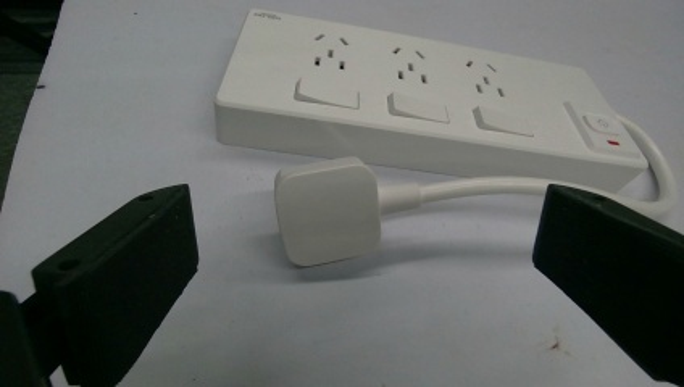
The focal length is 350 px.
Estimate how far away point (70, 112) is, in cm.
16.6
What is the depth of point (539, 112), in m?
0.187
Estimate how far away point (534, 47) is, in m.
0.288
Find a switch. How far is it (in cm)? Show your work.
Pixel: (407, 107)
Opposite edges: (387, 102), (446, 111)
Size in the image = sqrt((446 - 387)^2 + (111 - 102)^2) = 60 px
Actual size: about 3.0 cm
Distance = focal length * actual size / size in the image = 350 * 3.0 / 60 = 17.5 cm
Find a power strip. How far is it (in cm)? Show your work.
Pixel: (337, 91)
Opposite edges: (224, 74), (627, 132)
Size in the image = sqrt((627 - 224)^2 + (132 - 74)^2) = 407 px
Actual size: about 21.2 cm
Distance = focal length * actual size / size in the image = 350 * 21.2 / 407 = 18.2 cm
